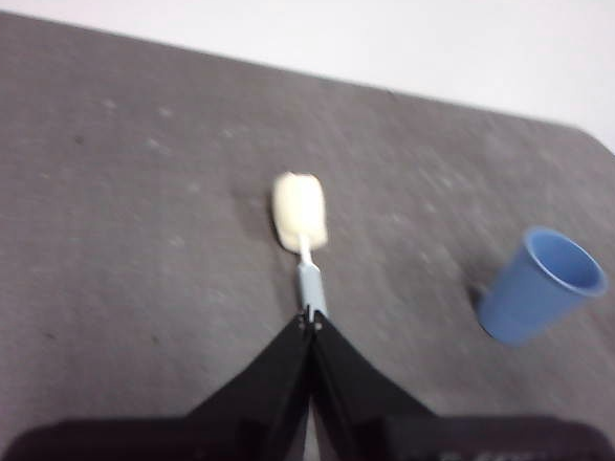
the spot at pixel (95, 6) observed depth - 26.1 inches
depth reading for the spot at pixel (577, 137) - 41.2 inches
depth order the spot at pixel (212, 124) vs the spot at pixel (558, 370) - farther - the spot at pixel (212, 124)
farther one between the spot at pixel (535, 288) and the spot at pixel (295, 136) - the spot at pixel (295, 136)
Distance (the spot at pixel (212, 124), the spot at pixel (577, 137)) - 33.0 inches
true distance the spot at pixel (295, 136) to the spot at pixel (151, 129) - 7.7 inches
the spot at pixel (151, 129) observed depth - 22.2 inches
